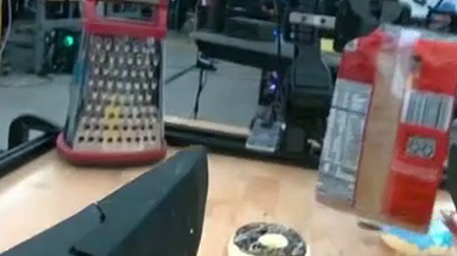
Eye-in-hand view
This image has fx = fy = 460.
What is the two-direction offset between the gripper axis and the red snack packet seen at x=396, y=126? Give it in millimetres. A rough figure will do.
right 84, down 113
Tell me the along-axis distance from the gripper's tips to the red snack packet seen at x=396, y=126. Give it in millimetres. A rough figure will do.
252
